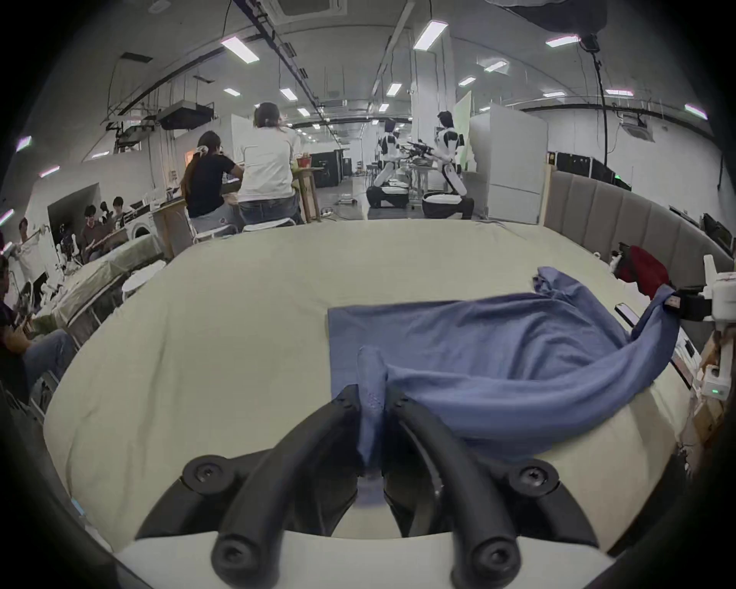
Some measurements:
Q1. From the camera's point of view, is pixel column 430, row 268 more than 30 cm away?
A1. yes

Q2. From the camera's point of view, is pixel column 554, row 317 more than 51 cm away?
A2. no

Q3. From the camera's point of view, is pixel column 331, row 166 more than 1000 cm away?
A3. no

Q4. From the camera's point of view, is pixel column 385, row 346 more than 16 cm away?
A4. yes

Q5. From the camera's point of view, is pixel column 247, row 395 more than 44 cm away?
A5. no

